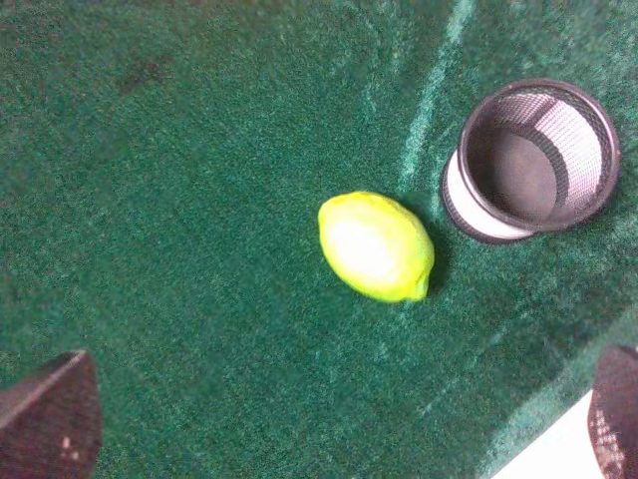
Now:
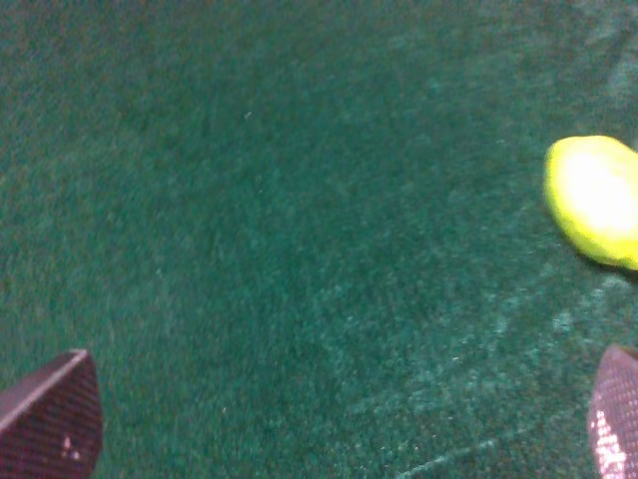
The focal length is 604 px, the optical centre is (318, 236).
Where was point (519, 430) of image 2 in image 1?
[374, 458]
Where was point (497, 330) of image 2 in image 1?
[331, 381]
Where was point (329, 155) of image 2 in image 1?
[137, 276]
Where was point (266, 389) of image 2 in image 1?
out of view
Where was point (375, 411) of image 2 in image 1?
out of view
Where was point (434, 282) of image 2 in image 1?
[267, 359]
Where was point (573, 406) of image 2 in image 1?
[410, 420]
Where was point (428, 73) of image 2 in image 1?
[197, 163]
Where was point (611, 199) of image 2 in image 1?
[370, 258]
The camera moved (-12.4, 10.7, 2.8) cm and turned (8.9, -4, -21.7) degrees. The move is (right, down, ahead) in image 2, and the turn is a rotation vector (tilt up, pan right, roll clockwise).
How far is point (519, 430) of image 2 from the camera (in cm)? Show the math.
In image 1: (374, 458)
Lens distortion: small
With the camera's turn undone = (374, 458) rotated by (-8.9, 4, 21.7) degrees = (310, 585)
Disparity in x = 310 - 519 = -209 px
Pixels from centre = 310 - 318 = -8 px
Depth = (focal length * move right - pixels from centre * move ahead) / disparity = (604 * (-12.4) - (-8) * 2.8) / (-209) = (-7489.6 - (-22.4)) / (-209) = -7467.2 / (-209) = 35.7 cm
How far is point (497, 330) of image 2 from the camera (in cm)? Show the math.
In image 1: (331, 381)
Lens distortion: small
With the camera's turn undone = (331, 381) rotated by (-8.9, 4, 21.7) degrees = (298, 485)
Disparity in x = 298 - 497 = -199 px
Pixels from centre = 298 - 318 = -20 px
Depth = (focal length * move right - pixels from centre * move ahead) / disparity = (604 * (-12.4) - (-20) * 2.8) / (-199) = (-7489.6 - (-56)) / (-199) = -7433.6 / (-199) = 37.4 cm
